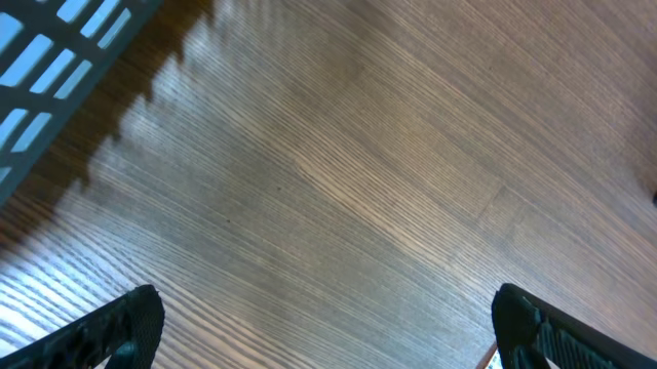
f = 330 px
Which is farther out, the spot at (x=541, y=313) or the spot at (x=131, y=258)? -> The spot at (x=131, y=258)
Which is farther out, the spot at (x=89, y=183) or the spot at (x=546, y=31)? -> The spot at (x=546, y=31)
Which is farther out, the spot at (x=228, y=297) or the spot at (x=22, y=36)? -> The spot at (x=228, y=297)
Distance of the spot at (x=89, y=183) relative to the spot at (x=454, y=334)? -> 32.0 centimeters
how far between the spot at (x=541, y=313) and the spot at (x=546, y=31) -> 32.1 centimeters
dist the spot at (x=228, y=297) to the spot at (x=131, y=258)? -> 7.6 centimeters
